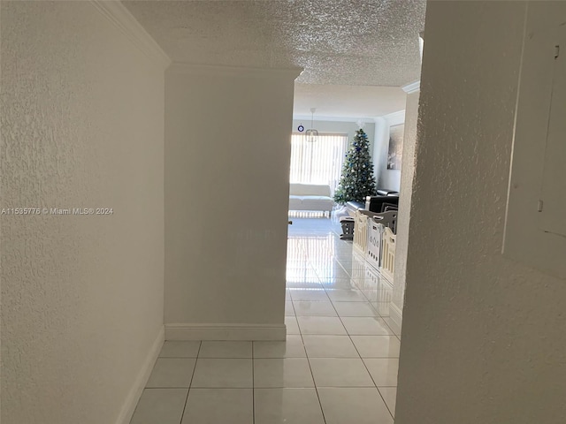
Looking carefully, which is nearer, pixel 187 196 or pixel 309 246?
pixel 187 196

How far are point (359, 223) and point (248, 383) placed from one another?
12.9 ft

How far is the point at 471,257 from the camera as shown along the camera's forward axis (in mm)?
751

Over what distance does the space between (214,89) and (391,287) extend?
2892 millimetres

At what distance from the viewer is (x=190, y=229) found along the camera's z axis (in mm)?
3109

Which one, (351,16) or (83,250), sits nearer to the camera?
(83,250)

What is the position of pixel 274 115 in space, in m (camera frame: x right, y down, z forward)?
(-0.06, -0.72, 3.05)

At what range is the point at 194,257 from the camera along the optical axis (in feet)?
10.3

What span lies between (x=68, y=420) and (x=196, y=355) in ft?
5.09

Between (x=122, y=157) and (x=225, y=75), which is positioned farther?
(x=225, y=75)

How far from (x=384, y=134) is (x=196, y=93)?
7.16m

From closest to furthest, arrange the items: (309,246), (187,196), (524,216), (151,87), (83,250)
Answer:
(524,216), (83,250), (151,87), (187,196), (309,246)

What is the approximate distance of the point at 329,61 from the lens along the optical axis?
2.76m

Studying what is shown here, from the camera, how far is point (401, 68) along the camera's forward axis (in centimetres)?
288

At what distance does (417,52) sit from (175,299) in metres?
2.43

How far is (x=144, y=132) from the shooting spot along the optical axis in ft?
7.98

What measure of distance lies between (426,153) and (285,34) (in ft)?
4.92

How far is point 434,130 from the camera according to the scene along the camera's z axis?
0.92 meters

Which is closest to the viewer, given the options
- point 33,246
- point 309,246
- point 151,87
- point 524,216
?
point 524,216

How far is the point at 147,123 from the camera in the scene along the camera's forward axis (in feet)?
8.16

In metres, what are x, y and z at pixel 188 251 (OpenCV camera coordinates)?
(-0.72, 0.30, 3.14)

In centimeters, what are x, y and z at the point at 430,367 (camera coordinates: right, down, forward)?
(33, 34, 91)

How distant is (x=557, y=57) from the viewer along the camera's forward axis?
537mm
